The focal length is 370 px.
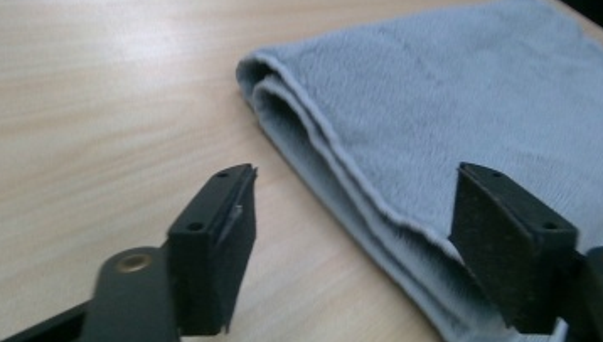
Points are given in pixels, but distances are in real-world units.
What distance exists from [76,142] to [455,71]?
24.1 cm

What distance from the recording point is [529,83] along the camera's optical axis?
288mm

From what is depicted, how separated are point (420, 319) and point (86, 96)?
0.186 meters

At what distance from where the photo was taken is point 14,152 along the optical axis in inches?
6.01

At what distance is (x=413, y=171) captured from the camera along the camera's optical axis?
7.55 inches

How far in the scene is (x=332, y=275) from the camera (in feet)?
0.518

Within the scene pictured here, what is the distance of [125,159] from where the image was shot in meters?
0.165

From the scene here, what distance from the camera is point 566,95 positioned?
0.957 ft

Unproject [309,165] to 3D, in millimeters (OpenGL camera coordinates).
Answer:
(4, 3, -186)

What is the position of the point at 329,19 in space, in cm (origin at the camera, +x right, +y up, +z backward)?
(2.3, 12.4, -29.5)

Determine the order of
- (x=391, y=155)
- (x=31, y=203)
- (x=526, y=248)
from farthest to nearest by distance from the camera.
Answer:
(x=391, y=155), (x=31, y=203), (x=526, y=248)

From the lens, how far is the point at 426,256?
153 millimetres

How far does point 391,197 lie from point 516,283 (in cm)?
10.2

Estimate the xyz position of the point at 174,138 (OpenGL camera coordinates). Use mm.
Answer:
(-61, 15, -179)

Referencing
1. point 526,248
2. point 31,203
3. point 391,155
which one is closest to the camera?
point 526,248

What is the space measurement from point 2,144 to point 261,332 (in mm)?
129

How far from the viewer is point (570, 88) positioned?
301mm

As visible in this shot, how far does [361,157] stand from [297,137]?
0.035 metres

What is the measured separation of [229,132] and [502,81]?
21.7cm

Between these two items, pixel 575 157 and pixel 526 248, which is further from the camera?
pixel 575 157

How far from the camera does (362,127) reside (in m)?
0.200

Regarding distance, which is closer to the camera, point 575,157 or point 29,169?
point 29,169
